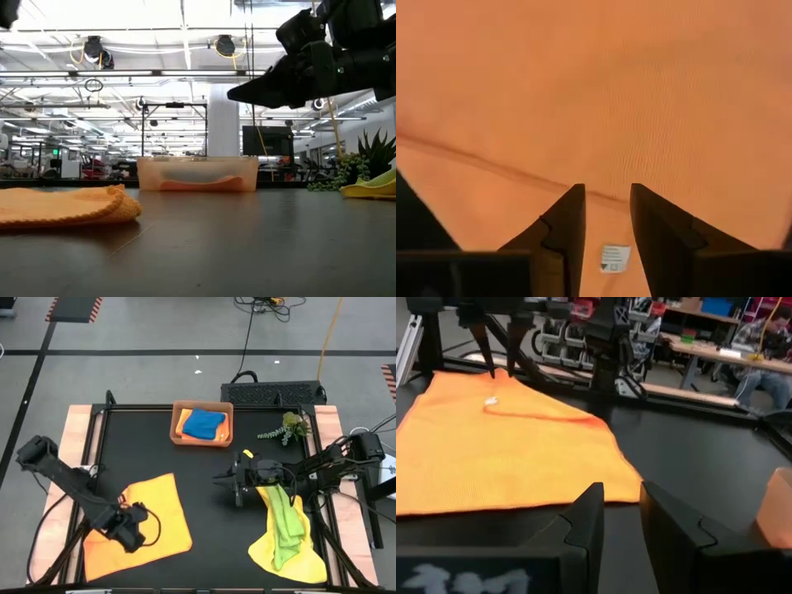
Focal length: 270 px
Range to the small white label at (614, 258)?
About 19.7cm
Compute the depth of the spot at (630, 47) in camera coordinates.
About 16.4cm
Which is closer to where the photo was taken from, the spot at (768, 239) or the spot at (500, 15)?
The spot at (500, 15)
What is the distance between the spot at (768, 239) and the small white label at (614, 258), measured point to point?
About 10.9cm
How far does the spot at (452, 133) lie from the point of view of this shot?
About 18.0cm
